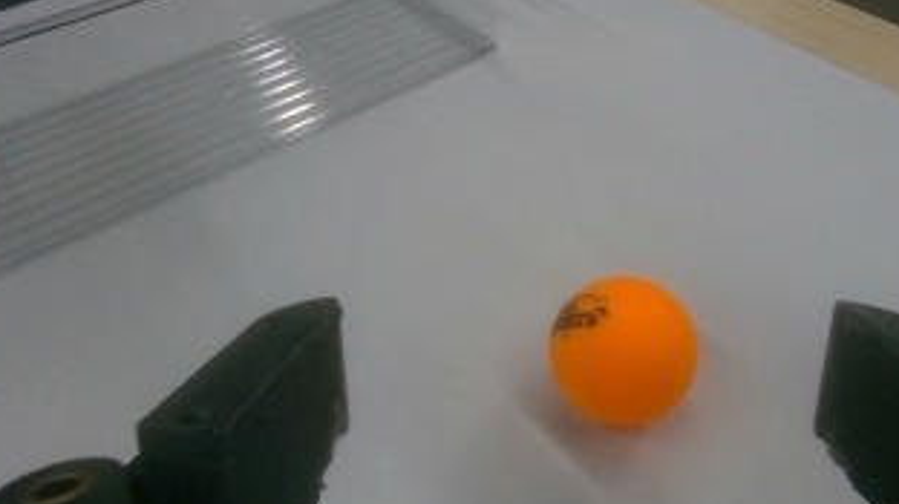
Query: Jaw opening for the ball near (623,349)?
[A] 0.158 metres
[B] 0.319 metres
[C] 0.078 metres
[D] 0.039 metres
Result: D
